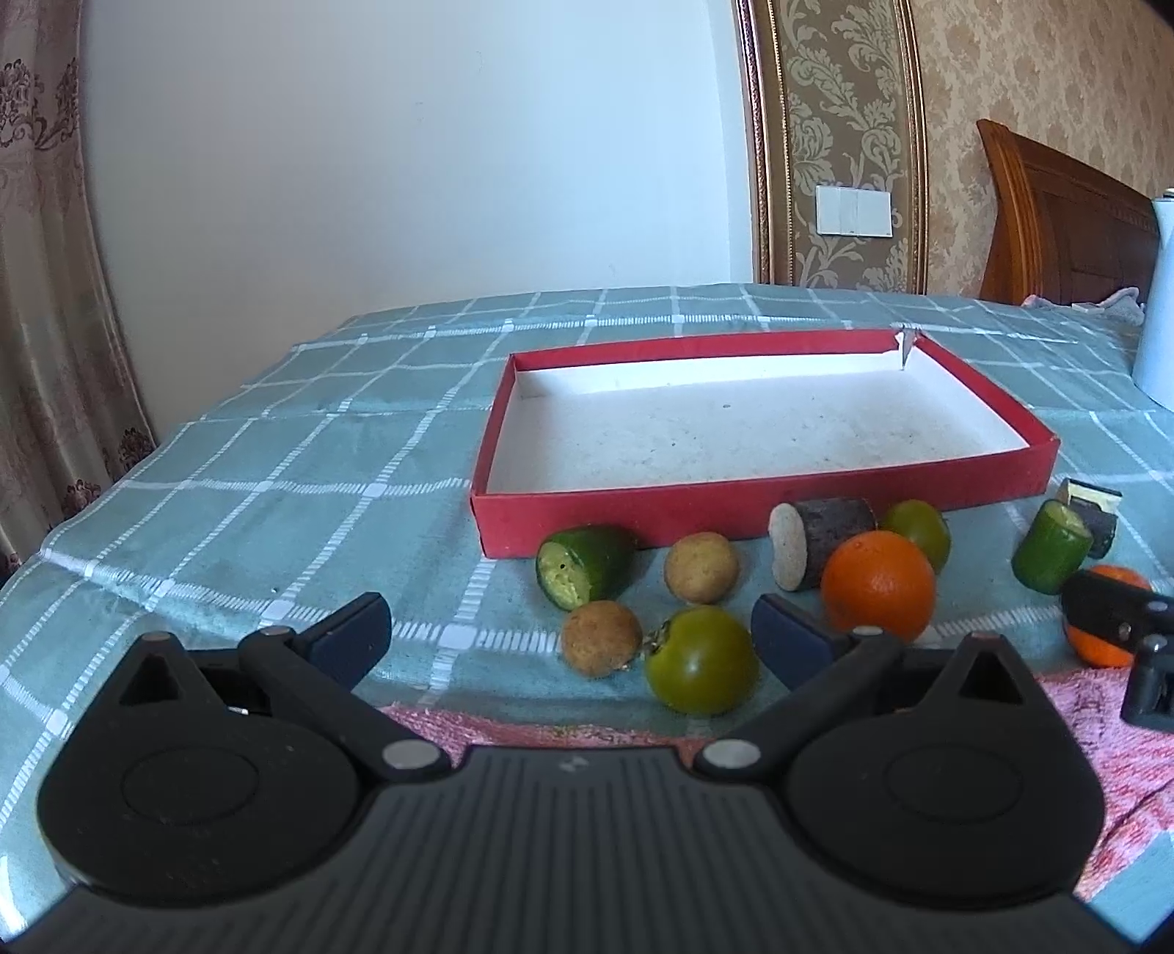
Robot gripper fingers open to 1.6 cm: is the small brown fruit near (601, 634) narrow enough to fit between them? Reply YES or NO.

NO.

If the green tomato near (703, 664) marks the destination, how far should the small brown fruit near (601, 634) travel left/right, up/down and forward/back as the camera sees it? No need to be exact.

Right: 3 cm, down: 0 cm, back: 2 cm.

